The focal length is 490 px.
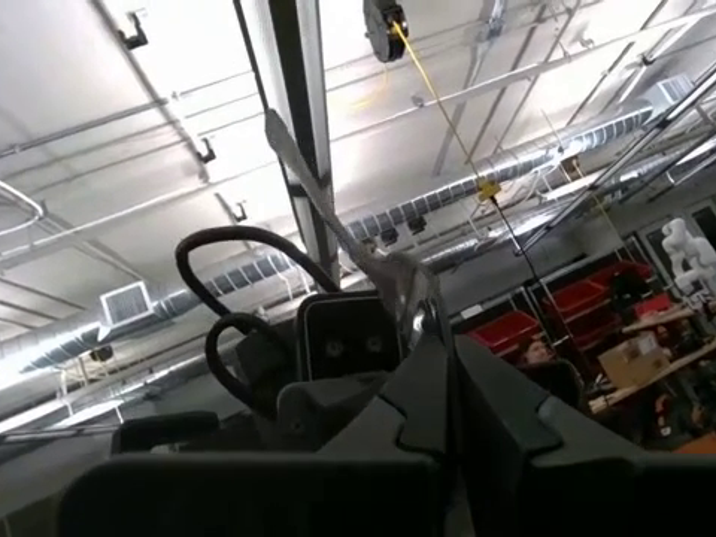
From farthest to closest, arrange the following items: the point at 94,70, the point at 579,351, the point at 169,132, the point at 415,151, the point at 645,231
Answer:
1. the point at 645,231
2. the point at 579,351
3. the point at 415,151
4. the point at 169,132
5. the point at 94,70

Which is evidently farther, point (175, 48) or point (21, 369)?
point (21, 369)

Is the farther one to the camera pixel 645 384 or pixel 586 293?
pixel 586 293

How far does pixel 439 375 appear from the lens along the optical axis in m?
0.08

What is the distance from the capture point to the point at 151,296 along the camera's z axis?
398.8 cm

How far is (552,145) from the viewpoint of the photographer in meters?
4.42

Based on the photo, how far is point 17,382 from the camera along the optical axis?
165.46 inches

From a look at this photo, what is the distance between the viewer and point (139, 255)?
3706 millimetres

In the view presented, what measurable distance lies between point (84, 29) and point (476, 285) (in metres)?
3.88

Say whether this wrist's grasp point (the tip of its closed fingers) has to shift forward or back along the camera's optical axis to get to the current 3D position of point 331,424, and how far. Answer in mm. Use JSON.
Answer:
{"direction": "forward", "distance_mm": 49}

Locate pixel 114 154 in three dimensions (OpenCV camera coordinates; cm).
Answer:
(-134.0, -63.0, 276.9)

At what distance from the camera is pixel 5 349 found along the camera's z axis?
12.900 feet

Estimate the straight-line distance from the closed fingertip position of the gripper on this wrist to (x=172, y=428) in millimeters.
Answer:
120

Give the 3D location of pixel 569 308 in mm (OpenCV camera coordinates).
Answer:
(2037, 382, 4481)

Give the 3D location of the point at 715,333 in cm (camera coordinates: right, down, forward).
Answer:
(245.2, 44.6, 308.8)

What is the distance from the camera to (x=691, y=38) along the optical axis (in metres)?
3.98

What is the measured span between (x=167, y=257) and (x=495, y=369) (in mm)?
4065

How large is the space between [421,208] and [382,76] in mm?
1608

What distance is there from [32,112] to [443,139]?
108.08 inches

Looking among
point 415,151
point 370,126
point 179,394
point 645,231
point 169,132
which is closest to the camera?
point 169,132

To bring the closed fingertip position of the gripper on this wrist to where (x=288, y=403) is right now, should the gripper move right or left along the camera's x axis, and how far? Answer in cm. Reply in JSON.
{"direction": "left", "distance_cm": 4.3}

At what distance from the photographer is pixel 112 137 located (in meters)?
2.67

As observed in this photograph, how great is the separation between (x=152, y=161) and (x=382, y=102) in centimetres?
148.7

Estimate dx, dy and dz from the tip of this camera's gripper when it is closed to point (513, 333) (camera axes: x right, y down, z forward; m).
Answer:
(1.474, 0.601, 4.380)

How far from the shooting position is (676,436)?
263.2cm

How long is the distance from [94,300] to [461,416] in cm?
450.7

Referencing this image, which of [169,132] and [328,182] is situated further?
[169,132]
